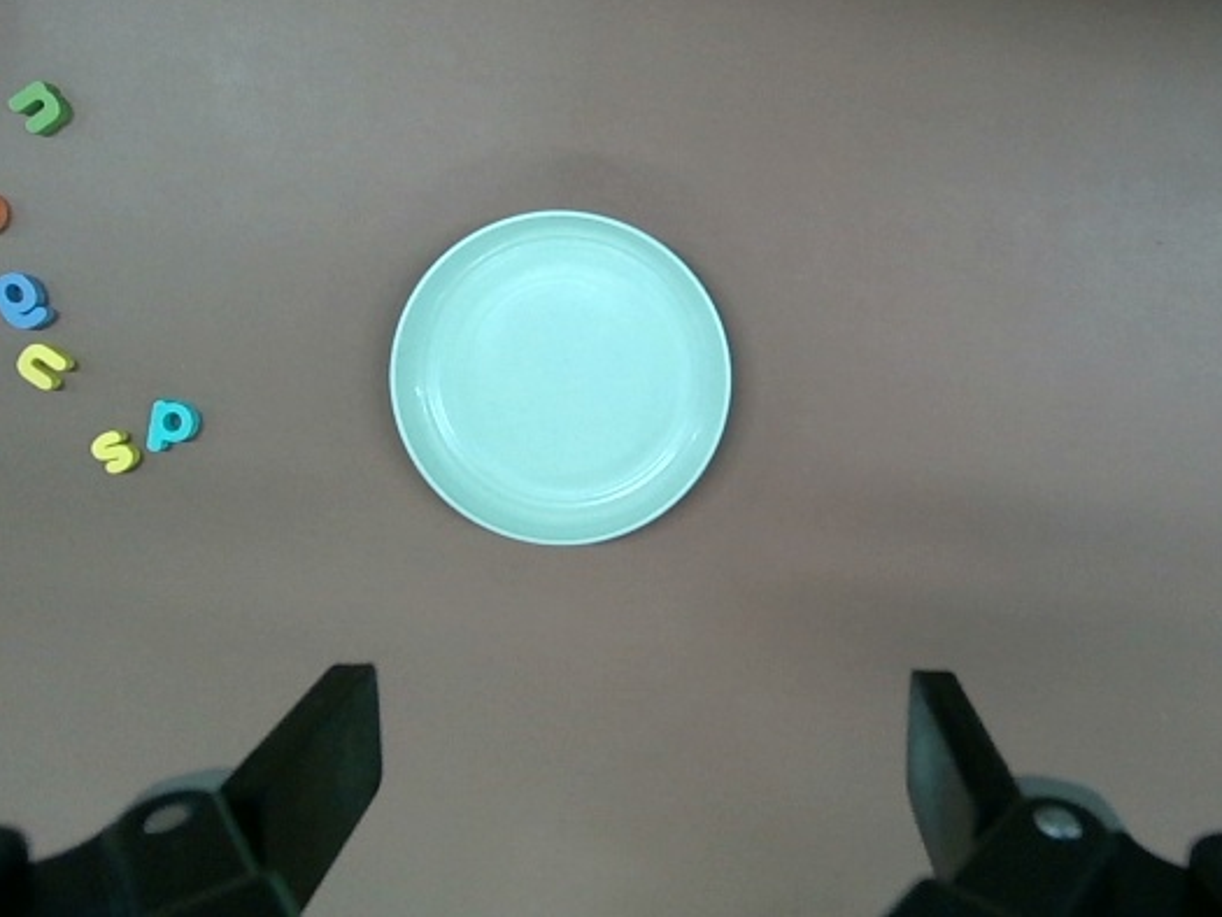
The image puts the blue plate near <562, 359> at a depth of 21.6 inches.
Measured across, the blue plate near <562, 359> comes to 7.8 inches.
